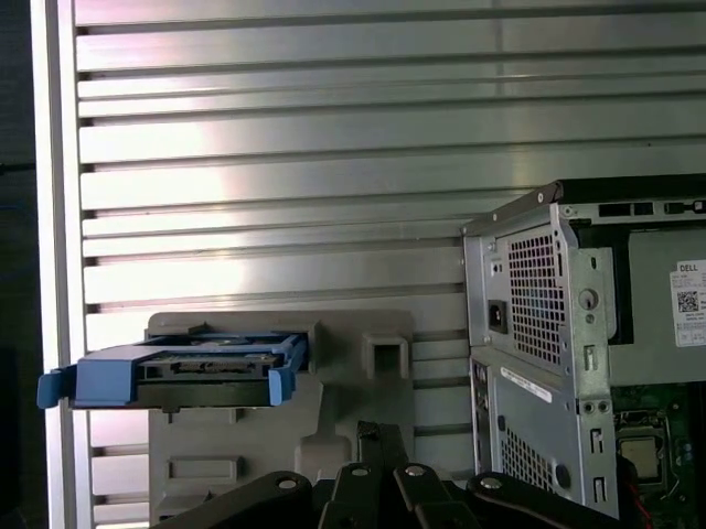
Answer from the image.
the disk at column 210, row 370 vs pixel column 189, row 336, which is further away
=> pixel column 189, row 336
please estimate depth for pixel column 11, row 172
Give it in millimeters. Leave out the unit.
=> 1109
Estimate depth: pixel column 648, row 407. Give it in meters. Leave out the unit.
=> 0.352
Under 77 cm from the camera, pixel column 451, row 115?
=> yes
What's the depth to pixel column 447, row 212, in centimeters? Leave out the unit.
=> 37.4
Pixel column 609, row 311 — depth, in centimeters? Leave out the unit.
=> 20.1
